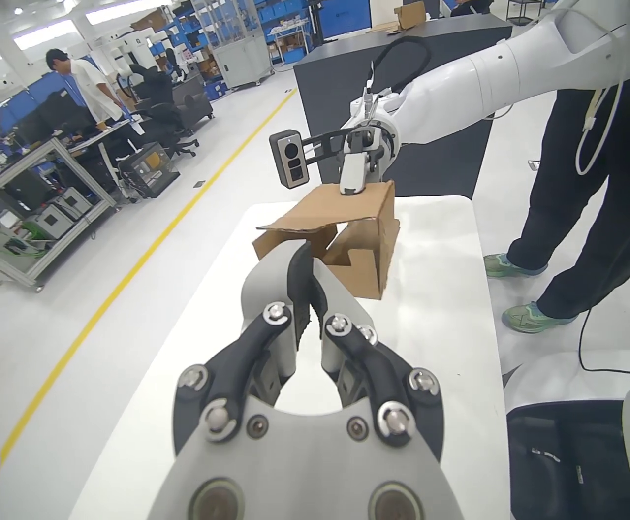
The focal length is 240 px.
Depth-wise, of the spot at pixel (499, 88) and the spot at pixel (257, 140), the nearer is the spot at pixel (499, 88).
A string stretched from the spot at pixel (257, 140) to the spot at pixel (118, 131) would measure 1.53 meters.
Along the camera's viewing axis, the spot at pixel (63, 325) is 1.65 meters out.
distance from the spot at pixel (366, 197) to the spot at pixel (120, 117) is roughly 3.38 meters
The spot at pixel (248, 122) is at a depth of 3.44 meters.
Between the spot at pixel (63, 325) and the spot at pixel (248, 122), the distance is 3.27 meters.
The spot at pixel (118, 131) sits 2.44 meters from the camera.
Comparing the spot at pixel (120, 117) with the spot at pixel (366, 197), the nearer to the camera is the spot at pixel (366, 197).
